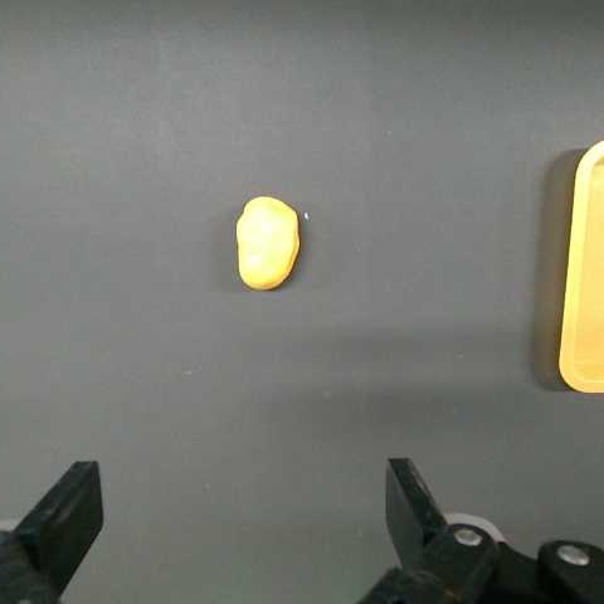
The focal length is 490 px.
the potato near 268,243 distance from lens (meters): 0.474
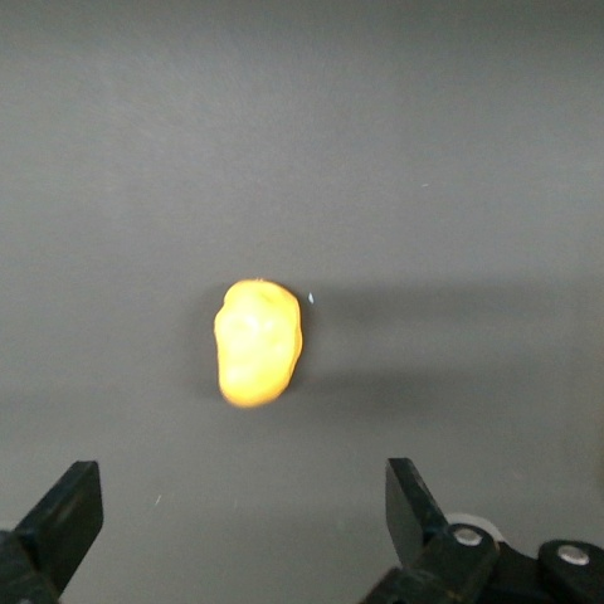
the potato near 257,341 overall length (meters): 0.089
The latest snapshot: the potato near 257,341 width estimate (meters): 0.062
